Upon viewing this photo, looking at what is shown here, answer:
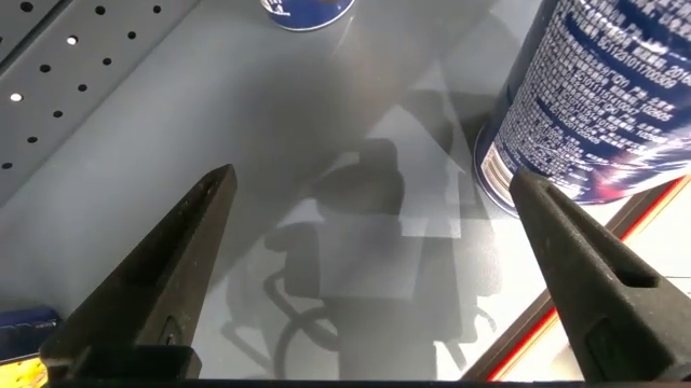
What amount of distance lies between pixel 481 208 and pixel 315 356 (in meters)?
0.109

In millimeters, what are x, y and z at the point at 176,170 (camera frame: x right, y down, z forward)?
(-101, -18, 208)

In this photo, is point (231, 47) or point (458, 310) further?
point (231, 47)

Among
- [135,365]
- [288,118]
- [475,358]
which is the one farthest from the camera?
[288,118]

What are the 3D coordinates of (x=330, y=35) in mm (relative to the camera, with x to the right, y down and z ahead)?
(-8, -98, 205)

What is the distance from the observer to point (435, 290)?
167 millimetres

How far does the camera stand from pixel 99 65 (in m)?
0.217

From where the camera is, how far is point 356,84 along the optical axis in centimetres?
19.5

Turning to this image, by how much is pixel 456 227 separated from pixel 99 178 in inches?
8.44

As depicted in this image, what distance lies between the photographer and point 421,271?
0.170 metres

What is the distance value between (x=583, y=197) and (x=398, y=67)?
0.113 meters

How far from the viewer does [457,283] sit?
0.543ft

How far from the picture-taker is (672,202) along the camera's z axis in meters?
0.158

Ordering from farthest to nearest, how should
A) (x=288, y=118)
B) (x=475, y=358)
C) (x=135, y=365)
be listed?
(x=288, y=118) → (x=475, y=358) → (x=135, y=365)

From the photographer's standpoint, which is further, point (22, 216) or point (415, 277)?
point (22, 216)

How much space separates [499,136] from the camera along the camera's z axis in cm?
13.9

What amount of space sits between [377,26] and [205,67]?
0.355 ft

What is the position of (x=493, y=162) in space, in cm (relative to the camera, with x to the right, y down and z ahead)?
(6.5, -1.7, 15.2)

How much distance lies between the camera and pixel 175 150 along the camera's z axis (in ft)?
0.692

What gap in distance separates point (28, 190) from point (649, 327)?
0.307 m

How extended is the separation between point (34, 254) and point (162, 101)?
127 millimetres

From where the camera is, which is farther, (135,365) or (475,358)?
(475,358)

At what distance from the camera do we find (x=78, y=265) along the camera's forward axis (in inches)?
8.32
